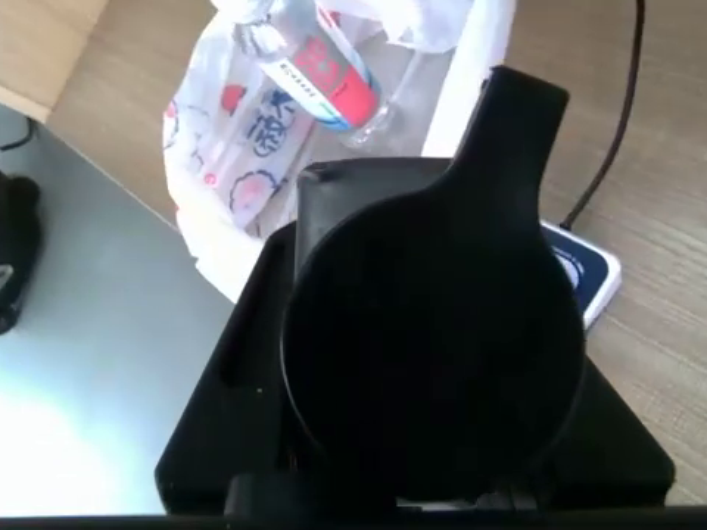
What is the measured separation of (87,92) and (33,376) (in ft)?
5.25

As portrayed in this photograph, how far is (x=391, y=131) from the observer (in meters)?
0.43

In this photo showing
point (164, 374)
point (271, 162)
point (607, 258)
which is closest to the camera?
point (607, 258)

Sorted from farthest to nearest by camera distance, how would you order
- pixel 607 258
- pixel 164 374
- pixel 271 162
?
pixel 164 374 > pixel 271 162 > pixel 607 258

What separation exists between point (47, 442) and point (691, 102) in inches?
80.69

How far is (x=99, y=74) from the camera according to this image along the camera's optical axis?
60.1cm

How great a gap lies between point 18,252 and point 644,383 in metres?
2.06

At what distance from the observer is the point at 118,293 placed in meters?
1.59

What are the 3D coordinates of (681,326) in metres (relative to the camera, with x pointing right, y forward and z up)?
(0.193, 0.289, -0.036)

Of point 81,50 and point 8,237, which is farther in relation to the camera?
point 8,237

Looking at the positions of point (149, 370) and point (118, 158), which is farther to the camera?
point (149, 370)

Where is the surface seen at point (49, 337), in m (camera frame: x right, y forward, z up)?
(-1.141, 1.757, -0.274)

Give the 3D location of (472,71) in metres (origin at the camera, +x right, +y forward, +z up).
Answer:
(0.088, 0.362, 0.145)

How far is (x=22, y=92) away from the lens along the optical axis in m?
0.63

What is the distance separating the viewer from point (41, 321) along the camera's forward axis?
70.42 inches

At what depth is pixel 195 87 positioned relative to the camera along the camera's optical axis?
0.44 metres

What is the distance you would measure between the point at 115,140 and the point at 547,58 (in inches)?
18.55

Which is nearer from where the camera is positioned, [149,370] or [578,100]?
[578,100]

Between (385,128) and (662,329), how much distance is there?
0.26 m

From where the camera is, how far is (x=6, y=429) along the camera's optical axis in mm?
1817

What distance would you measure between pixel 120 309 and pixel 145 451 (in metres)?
0.47

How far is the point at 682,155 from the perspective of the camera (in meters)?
0.30

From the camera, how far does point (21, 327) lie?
1.85 metres
